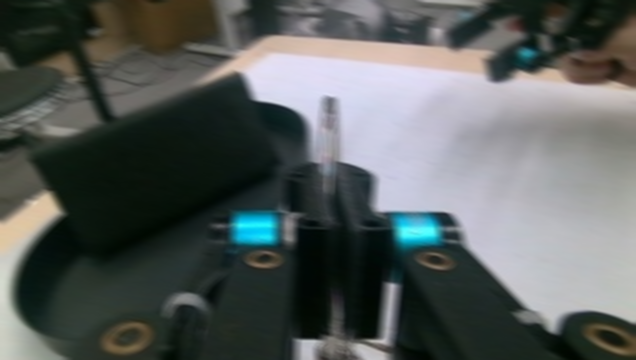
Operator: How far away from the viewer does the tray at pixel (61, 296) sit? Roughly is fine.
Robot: Approx. 0.29 m
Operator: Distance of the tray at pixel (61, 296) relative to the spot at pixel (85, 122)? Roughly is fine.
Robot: Approx. 1.88 m
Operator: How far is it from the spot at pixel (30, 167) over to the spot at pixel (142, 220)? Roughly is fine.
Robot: Approx. 1.70 m
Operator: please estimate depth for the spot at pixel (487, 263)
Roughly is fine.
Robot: Approx. 0.29 m
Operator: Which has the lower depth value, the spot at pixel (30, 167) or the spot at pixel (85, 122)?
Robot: The spot at pixel (30, 167)
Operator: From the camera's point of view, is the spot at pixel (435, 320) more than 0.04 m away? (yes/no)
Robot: Yes
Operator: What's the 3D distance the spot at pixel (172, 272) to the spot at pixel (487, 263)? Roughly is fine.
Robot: Approx. 0.23 m
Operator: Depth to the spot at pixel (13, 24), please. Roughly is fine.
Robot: Approx. 0.24 m
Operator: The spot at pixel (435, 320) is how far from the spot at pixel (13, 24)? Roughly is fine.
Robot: Approx. 0.30 m
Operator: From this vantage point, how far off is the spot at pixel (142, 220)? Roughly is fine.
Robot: Approx. 0.33 m
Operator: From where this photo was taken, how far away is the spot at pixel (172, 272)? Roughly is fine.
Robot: Approx. 0.30 m
